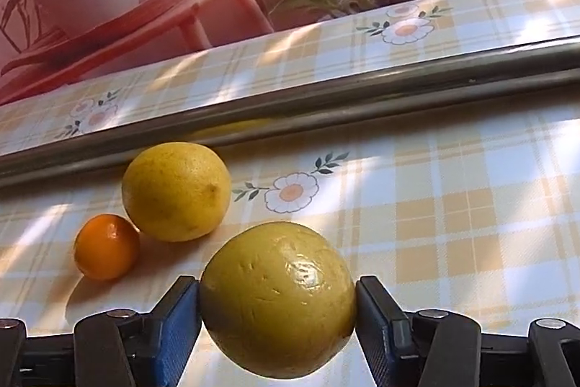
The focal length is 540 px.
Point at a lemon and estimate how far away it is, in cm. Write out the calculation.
Location: (177, 192)
Opposite edges: (176, 142), (176, 242)
Size in the image = 242 - 142 = 100 px
Actual size ≈ 5.4 cm
Distance from the camera = focal length · actual size / size in the image = 540 · 5.4 / 100 = 29.2 cm
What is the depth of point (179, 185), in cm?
27.5
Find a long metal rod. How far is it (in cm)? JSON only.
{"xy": [375, 86], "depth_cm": 30.6}
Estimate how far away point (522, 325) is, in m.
0.199
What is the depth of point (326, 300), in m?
0.120
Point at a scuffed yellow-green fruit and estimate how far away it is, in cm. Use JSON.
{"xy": [279, 309], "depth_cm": 11.7}
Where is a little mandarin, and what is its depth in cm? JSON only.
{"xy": [106, 248], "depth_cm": 28.7}
